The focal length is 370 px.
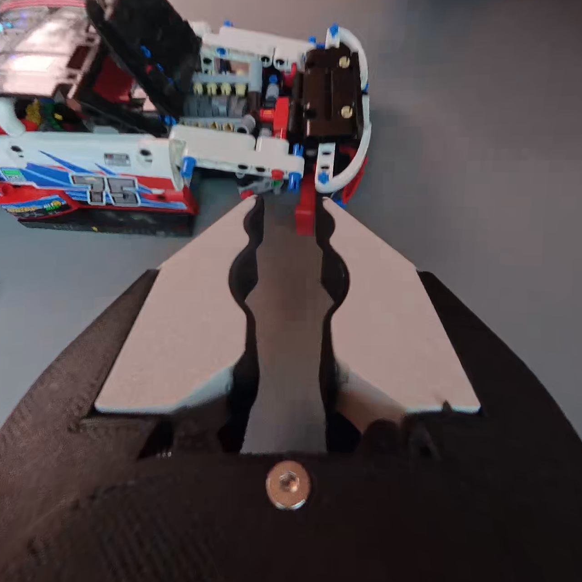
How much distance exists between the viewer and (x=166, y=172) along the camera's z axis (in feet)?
0.533

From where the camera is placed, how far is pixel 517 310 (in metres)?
0.169

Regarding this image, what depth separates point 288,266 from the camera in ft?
0.604

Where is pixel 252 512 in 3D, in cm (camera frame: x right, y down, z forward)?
(-0.5, 2.8, 5.3)

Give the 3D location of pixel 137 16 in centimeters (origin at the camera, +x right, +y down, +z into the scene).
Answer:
(-6.5, -11.6, 13.7)

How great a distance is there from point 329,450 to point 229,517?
0.372 ft

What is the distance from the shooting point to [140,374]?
7.2cm

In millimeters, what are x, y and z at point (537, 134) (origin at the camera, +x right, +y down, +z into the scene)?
(139, -90, 195)

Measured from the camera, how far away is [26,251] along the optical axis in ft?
0.649

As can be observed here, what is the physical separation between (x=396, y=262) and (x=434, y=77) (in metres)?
0.183

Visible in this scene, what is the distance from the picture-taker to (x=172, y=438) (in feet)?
0.226

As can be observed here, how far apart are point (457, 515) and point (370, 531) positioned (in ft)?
0.039

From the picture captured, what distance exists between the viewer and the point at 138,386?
2.77 inches

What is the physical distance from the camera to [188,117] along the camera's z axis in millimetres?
179

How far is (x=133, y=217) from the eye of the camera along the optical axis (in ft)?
0.619

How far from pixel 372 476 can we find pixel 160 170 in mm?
152
